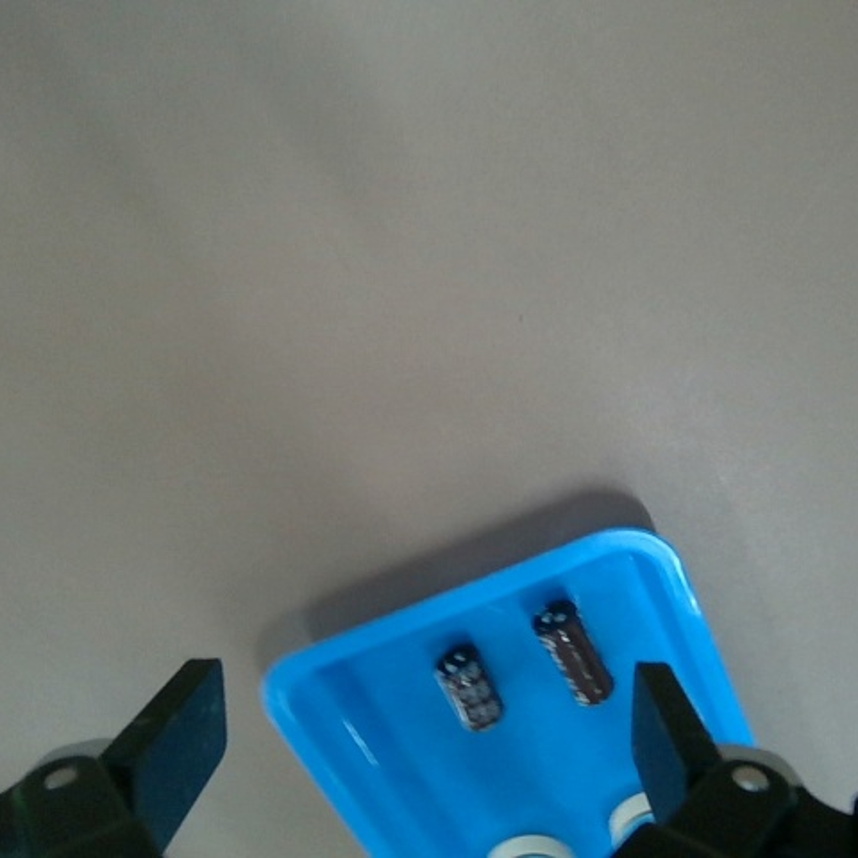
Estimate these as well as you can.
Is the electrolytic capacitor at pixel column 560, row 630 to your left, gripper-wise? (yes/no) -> no
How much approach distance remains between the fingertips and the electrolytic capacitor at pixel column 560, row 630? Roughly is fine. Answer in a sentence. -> The electrolytic capacitor at pixel column 560, row 630 is 23 cm ahead.
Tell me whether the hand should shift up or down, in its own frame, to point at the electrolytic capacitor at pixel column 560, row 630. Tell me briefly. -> The gripper should go down.
